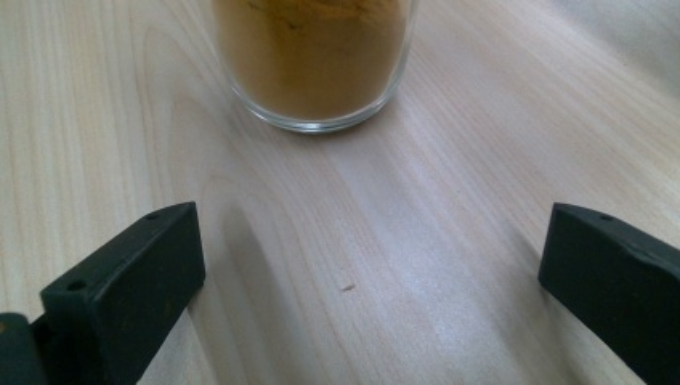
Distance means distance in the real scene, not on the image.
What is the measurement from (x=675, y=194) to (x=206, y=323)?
0.19 meters

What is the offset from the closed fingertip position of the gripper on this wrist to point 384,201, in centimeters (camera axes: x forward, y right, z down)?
(3.1, 0.9, -0.3)

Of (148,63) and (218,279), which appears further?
(148,63)

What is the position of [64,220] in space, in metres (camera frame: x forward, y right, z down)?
(0.141, -0.112, 0.012)

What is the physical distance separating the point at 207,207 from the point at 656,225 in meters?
0.18

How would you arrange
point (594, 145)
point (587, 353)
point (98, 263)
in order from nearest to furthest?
point (98, 263) → point (587, 353) → point (594, 145)

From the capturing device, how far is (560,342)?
11.8 centimetres

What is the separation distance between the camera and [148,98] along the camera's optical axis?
17.0 cm

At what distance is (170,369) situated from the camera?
97mm

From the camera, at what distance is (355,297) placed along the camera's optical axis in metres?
0.13

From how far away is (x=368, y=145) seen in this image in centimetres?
15.5

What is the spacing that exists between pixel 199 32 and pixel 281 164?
100 millimetres

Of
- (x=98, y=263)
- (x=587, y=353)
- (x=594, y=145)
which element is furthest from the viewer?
(x=594, y=145)

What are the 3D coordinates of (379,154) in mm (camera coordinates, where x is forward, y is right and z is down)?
(153, 17, -16)

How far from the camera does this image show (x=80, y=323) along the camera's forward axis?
0.195ft

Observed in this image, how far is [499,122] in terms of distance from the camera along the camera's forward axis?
0.16 metres

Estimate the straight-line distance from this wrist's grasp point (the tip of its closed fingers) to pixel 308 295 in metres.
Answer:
0.04

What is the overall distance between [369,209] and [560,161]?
85 mm

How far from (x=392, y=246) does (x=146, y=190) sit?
0.343 feet

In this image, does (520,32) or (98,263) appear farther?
(520,32)

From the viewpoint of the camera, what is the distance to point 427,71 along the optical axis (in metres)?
0.17

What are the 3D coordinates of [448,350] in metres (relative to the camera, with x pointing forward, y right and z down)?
(0.118, 0.037, 0.054)

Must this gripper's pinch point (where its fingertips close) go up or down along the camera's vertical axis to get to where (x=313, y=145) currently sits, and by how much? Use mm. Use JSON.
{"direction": "up", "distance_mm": 28}

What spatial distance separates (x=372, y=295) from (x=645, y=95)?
0.16m

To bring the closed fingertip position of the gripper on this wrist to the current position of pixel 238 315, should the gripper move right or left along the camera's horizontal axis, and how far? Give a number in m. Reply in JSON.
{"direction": "left", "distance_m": 0.045}

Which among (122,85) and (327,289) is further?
(122,85)

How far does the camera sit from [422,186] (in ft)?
0.48
